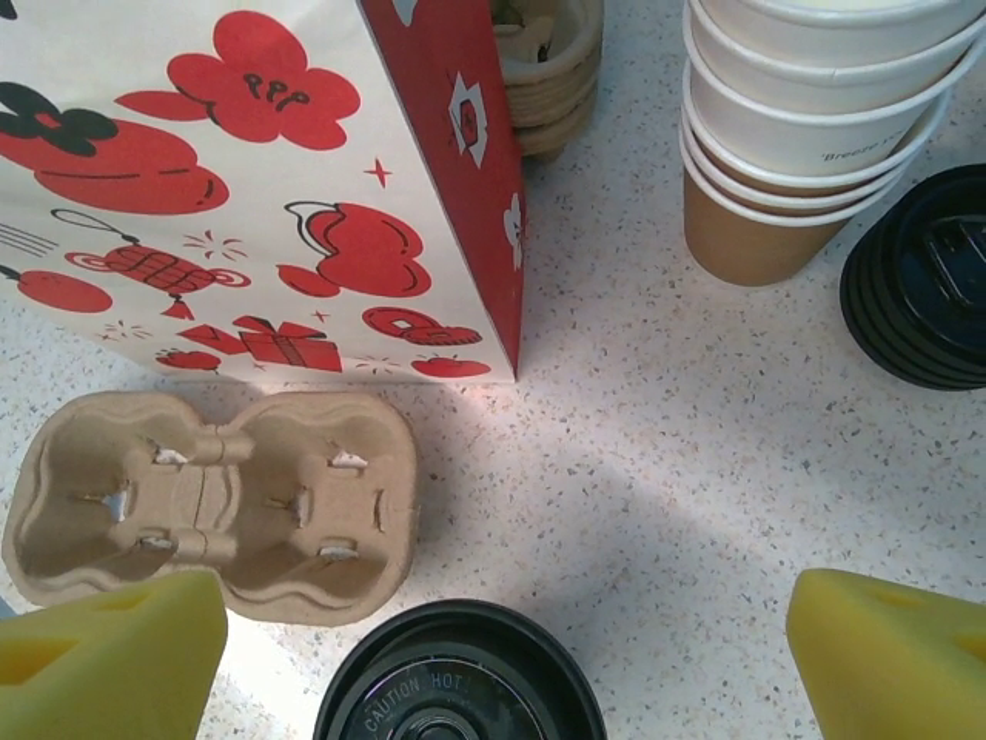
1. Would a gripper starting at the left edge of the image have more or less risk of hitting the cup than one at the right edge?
less
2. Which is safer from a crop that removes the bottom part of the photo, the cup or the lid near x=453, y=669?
the cup
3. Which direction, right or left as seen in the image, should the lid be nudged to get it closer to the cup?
right
